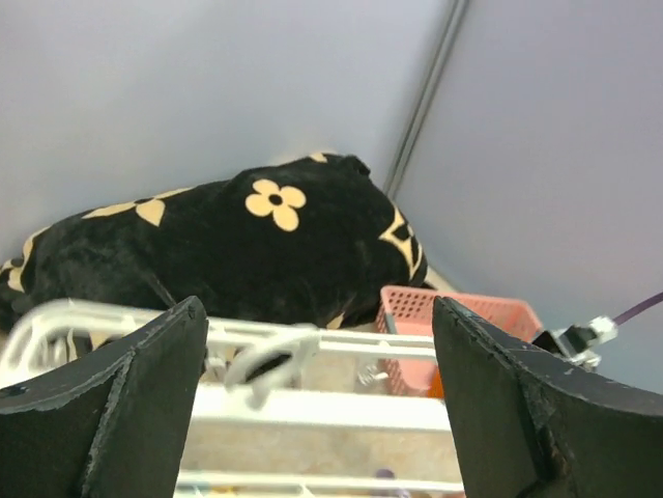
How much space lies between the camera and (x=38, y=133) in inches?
23.49

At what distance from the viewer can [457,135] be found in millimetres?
975

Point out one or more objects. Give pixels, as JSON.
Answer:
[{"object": "hanger", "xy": [318, 407]}]

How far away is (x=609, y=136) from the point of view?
2.445ft

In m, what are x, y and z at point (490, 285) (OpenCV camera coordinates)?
(0.349, 0.081, 0.994)

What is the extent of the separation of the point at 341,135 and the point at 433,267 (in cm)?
40.4

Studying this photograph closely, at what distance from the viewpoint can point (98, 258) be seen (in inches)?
21.02

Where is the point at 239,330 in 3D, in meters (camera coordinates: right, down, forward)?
(-0.075, 0.066, 0.364)

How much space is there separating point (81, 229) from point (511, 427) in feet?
2.022

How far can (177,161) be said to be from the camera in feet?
2.462

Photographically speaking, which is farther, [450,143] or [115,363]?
[450,143]

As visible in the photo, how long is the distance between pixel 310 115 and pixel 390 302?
1.267 ft

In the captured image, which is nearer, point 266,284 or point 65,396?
point 65,396

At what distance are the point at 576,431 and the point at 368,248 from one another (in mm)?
675

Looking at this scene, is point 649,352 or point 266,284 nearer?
point 266,284

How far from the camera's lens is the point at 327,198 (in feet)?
2.413

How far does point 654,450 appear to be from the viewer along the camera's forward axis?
5.3 centimetres

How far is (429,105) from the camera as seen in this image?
101.2 centimetres
